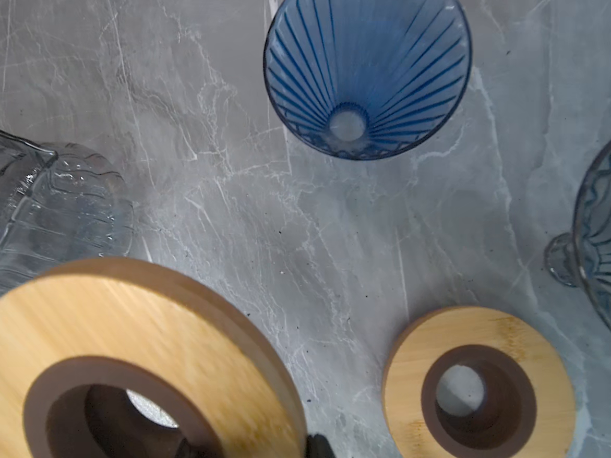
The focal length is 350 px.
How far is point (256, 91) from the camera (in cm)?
25.3
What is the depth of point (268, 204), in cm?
24.6
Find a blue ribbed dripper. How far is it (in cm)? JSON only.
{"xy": [368, 56], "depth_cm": 20.5}
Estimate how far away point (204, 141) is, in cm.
25.5
